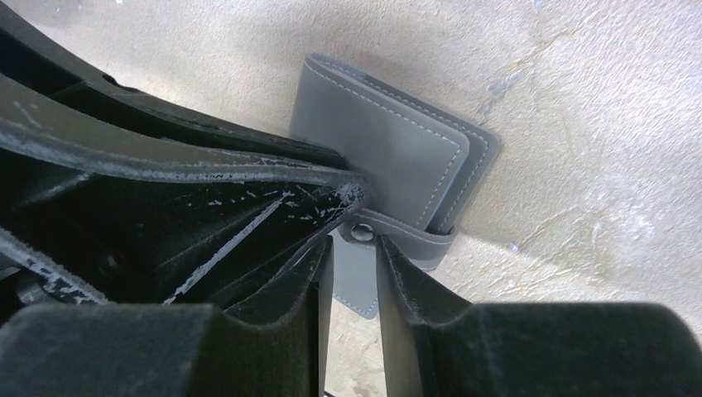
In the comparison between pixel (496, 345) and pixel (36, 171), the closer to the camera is pixel (496, 345).
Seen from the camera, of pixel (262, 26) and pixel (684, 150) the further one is pixel (262, 26).
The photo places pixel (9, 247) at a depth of 6.6 cm.
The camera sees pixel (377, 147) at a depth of 13.6 cm.
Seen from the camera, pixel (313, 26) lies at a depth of 14.3 cm.
